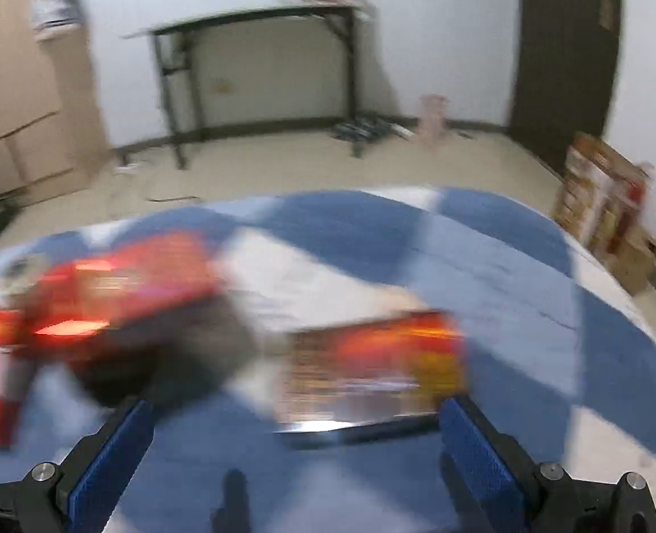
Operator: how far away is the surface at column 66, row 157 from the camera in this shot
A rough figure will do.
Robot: The surface at column 66, row 157 sits about 54 inches away.
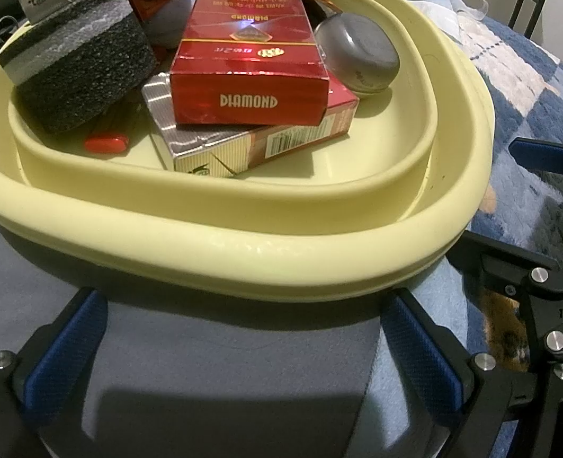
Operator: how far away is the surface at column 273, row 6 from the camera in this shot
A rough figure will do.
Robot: The surface at column 273, row 6 sits about 5 inches away.
